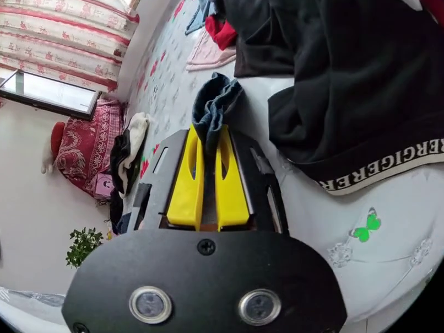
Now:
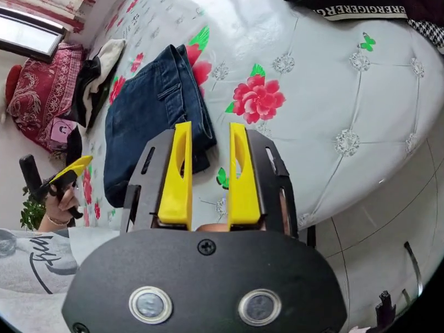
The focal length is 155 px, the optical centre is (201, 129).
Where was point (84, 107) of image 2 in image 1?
[120, 179]
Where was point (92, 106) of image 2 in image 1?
[127, 178]
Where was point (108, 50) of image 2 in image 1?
[135, 126]
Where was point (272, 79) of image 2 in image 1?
hidden
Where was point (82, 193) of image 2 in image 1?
hidden
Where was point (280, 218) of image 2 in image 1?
on the gripper
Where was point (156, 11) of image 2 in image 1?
[167, 94]
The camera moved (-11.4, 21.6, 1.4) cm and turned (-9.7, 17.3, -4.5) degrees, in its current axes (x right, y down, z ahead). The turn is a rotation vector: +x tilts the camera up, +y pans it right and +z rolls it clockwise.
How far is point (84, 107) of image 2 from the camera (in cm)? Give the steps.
Same point in image 1: (120, 179)
Lens distortion: too large to triangulate
Estimated depth ≈ 61.7 cm
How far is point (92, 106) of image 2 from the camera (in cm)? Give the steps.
Same point in image 1: (127, 178)
Lens distortion: too large to triangulate
Estimated depth ≈ 63.9 cm
